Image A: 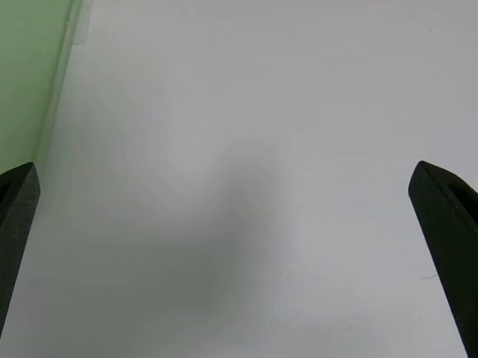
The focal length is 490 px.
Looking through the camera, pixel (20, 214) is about 103 mm away.
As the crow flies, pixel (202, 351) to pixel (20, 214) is 138 mm.
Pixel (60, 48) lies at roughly 247 mm from the camera.
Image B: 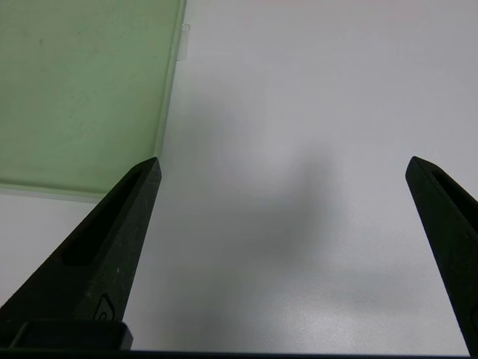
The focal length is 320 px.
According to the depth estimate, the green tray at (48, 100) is 244 mm from the camera.
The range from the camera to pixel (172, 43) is 248 mm.
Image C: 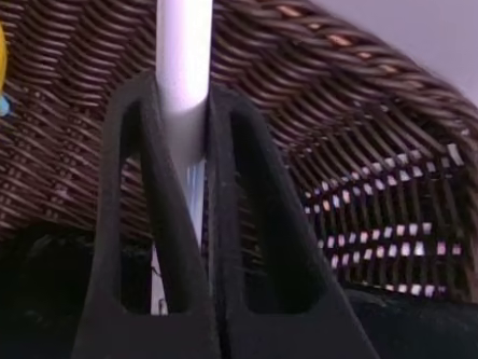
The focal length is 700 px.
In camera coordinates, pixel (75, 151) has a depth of 287 mm.
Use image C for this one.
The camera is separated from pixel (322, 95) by 258 mm.
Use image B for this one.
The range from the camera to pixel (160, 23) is 252 mm.
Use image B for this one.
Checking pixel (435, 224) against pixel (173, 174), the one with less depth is pixel (435, 224).
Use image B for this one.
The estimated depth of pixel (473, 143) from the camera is 217 mm.
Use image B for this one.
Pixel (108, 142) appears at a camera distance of 234 mm.
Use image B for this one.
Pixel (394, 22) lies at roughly 241 mm from the camera.
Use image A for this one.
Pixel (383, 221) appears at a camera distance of 248 mm.
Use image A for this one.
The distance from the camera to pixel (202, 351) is 217 mm.
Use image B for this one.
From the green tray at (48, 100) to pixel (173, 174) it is 111 mm.
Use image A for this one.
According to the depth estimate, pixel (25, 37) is 246 mm from the camera.
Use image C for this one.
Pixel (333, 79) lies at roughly 248 mm from the camera.
